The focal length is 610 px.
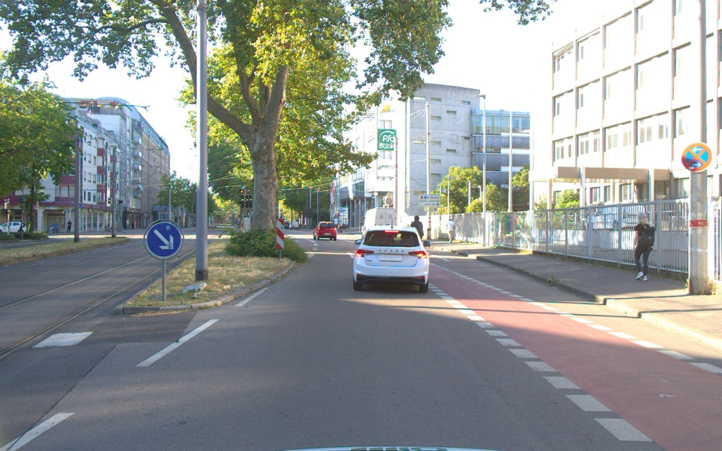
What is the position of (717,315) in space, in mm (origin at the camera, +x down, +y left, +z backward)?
(1487, -5821, -10090)

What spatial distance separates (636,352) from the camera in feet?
24.8

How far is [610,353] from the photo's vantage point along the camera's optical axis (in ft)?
24.2

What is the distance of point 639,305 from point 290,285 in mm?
7499

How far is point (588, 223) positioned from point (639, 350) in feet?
49.0

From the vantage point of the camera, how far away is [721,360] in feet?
23.4

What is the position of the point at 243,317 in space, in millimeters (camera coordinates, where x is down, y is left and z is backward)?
(1423, 1942, -9526)

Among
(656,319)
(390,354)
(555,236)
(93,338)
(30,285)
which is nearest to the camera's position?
(390,354)

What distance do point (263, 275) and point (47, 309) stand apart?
561 centimetres

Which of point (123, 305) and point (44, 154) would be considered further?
point (44, 154)

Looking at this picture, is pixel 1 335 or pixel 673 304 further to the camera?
pixel 673 304

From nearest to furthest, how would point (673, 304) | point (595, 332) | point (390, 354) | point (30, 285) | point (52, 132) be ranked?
point (390, 354), point (595, 332), point (673, 304), point (30, 285), point (52, 132)

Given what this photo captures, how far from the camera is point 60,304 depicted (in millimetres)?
11310

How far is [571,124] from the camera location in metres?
63.2

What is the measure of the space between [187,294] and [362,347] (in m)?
4.93

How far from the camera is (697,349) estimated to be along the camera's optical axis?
7.85 m

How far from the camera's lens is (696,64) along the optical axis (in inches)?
500

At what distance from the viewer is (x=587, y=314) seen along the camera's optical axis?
10981mm

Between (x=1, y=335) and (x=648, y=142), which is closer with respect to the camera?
(x=1, y=335)

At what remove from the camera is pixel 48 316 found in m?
9.91

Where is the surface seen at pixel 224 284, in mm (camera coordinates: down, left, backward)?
(1304, 3107, -13237)

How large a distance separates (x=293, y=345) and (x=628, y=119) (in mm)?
52883

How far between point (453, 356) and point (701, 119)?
154 ft
